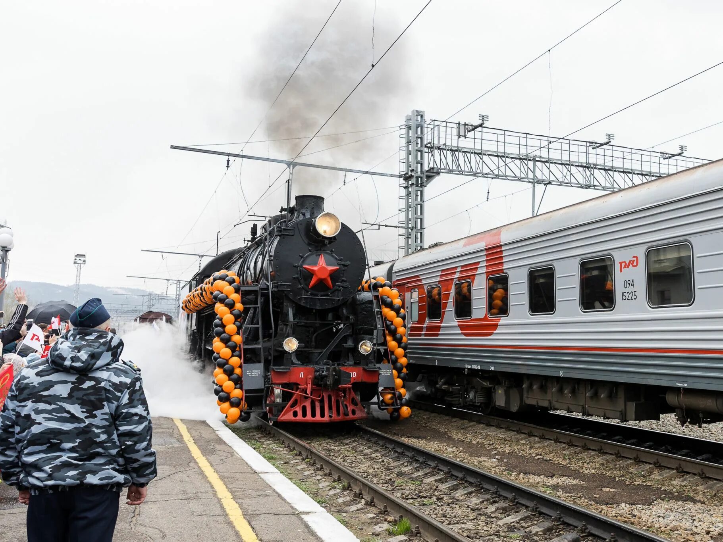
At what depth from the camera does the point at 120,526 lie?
4.71 m

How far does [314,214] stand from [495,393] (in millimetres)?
4262

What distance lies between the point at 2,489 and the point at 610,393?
6.85 meters

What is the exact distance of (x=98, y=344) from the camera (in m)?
2.82

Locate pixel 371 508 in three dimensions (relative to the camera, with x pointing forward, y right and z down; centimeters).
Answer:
(585, 9, 217)

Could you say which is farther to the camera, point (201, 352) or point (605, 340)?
point (201, 352)

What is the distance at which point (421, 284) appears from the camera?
12.7 metres

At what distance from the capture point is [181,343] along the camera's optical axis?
20.9 metres

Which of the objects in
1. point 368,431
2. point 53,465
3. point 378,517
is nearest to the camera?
point 53,465

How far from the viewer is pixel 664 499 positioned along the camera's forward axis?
593cm

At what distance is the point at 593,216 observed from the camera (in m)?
8.11

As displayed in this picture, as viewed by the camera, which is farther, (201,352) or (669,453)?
(201,352)

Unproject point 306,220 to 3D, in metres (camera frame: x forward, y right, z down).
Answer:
(10.38, -0.89, -0.82)

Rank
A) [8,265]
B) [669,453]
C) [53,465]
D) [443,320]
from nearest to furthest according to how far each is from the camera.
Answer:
[53,465], [669,453], [443,320], [8,265]

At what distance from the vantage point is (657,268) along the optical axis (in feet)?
23.3

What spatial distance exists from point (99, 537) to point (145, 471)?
1.03 feet

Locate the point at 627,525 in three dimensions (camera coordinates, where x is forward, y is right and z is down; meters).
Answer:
(4.71, 1.96, 1.88)

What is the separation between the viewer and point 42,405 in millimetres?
2741

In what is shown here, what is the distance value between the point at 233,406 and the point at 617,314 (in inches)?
212

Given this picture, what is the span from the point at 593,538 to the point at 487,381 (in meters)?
6.10

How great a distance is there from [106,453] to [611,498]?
4.99m

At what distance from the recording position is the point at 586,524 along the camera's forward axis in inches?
196

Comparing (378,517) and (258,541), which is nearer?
(258,541)
